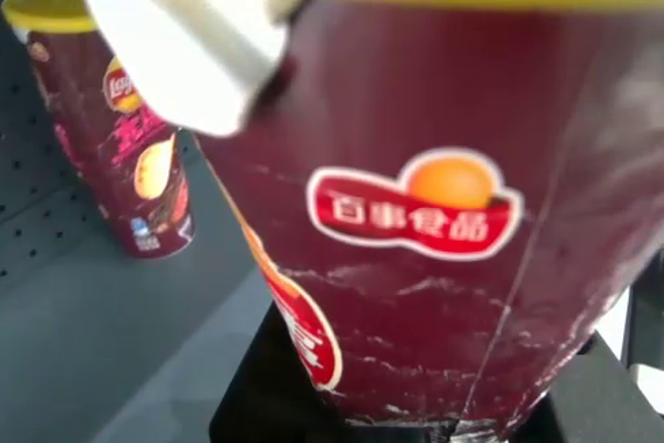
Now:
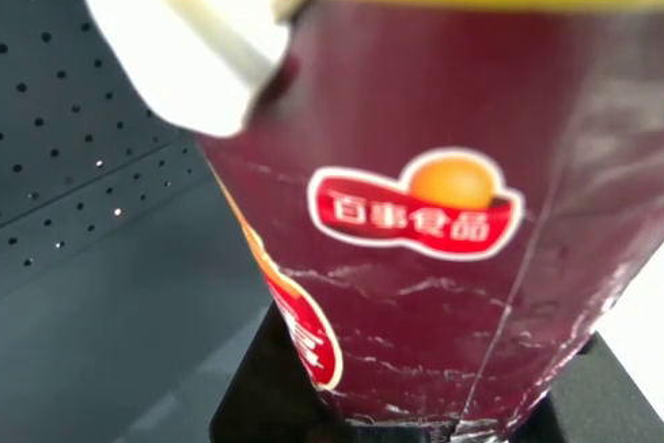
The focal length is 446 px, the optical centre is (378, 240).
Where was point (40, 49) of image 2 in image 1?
out of view
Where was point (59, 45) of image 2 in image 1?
out of view
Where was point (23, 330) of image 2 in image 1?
out of view
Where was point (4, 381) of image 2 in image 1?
out of view
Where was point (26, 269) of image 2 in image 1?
out of view
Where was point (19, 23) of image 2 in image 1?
out of view
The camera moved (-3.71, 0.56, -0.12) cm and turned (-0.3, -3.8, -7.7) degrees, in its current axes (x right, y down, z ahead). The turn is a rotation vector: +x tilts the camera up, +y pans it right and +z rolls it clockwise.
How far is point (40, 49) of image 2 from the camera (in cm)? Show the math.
Same point in image 1: out of view, so can't triangulate
Depth by eye ≈ 27.4 cm
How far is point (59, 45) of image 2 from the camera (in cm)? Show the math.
Same point in image 1: out of view, so can't triangulate
Depth by eye ≈ 28.2 cm
